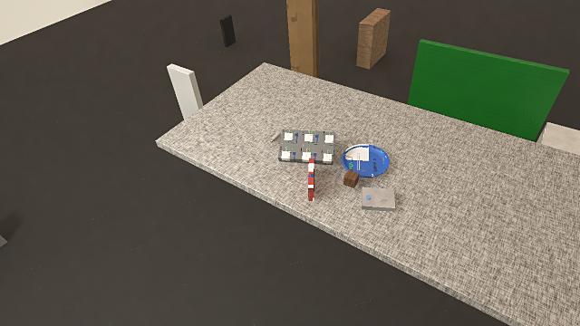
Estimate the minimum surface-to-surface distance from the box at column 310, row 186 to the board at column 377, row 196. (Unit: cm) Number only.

12.6

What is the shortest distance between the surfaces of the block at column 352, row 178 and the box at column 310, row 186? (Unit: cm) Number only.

8.1

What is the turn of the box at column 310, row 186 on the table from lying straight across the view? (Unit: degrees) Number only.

86

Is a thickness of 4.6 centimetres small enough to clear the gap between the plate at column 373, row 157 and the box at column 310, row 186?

Yes.

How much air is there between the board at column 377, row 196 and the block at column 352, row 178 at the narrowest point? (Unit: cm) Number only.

2.1

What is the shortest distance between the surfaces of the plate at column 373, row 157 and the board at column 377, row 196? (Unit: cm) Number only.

3.9

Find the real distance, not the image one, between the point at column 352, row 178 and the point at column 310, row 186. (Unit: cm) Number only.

12.5

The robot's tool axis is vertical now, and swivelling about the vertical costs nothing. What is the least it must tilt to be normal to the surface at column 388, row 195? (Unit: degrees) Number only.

1

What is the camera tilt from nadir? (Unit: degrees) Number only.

46

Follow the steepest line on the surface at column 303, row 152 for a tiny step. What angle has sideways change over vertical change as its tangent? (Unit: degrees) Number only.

68

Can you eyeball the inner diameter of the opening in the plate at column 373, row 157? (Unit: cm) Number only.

12.9

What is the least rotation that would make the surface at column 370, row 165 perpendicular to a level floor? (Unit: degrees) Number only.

90

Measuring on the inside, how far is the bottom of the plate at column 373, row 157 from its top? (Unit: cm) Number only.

1.2

